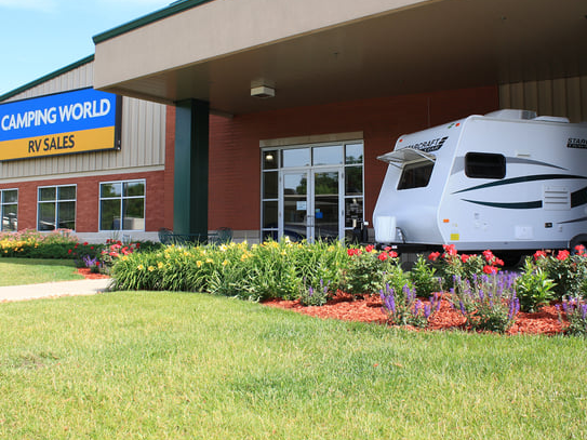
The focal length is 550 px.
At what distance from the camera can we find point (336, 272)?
25.6ft

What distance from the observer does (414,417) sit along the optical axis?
11.1 ft

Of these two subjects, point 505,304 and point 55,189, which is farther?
point 55,189

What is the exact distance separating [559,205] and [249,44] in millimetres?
6838

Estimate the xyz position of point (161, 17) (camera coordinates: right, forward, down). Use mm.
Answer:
(-2955, 12355, -4533)

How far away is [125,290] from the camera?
31.7 ft

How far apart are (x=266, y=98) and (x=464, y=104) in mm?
5267

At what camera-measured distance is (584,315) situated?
16.6 feet

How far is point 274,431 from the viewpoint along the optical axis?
3.23 m

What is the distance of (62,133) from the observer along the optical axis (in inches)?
892

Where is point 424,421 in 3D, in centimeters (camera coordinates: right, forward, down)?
(78, 332, 120)

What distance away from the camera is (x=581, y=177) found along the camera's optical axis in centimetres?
1088

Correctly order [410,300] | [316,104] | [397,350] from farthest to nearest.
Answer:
[316,104], [410,300], [397,350]

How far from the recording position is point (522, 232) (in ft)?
34.3

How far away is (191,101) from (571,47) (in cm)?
935

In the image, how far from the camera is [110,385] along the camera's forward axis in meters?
4.09

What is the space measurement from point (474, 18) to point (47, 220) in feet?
64.0

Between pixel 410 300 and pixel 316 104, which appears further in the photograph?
pixel 316 104

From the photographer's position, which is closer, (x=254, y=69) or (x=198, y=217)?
(x=254, y=69)

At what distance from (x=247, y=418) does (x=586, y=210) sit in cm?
973

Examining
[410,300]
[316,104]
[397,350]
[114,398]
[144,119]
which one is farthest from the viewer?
[144,119]

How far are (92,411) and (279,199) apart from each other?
1319 centimetres

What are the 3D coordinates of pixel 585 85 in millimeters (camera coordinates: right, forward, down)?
(6841, 12816, -3142)
